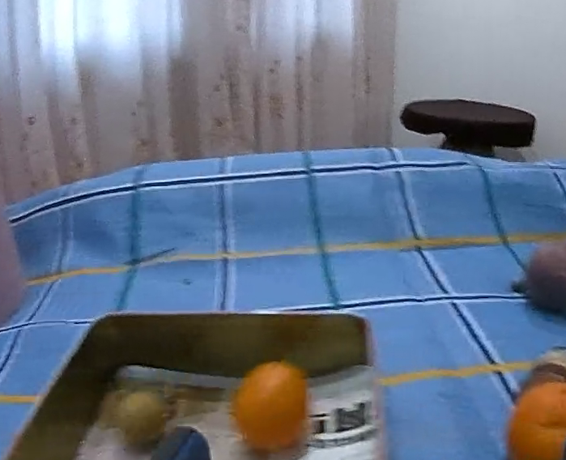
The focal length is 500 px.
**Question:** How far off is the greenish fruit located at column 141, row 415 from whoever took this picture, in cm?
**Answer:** 22.2

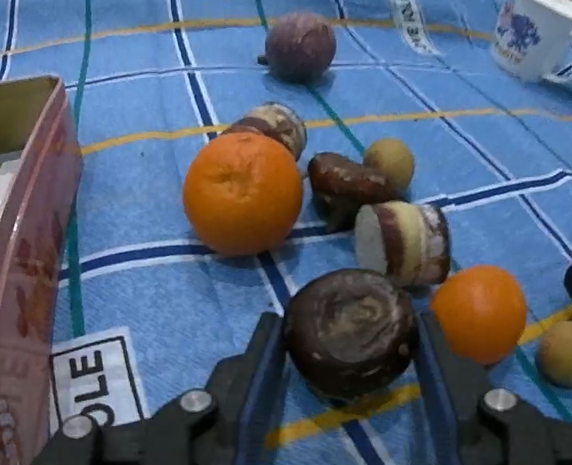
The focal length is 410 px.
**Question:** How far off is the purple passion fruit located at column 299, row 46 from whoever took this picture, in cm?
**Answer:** 24.1

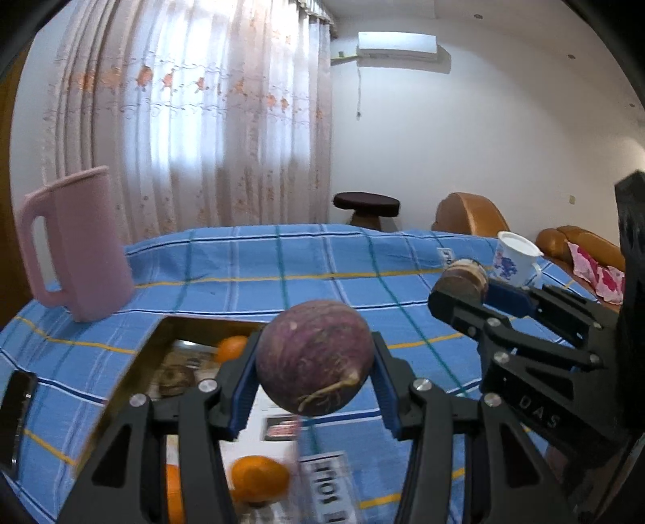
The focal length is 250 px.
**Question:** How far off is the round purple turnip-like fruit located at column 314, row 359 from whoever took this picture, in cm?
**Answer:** 7.8

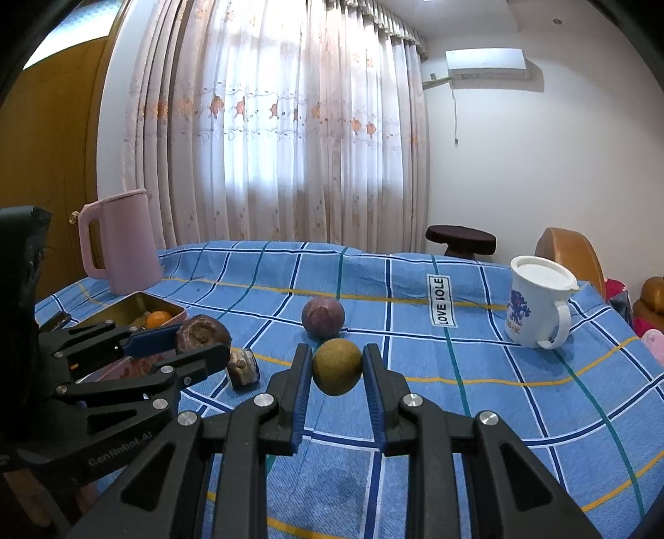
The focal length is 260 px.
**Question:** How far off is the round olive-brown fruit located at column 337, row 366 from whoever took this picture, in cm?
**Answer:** 11.7

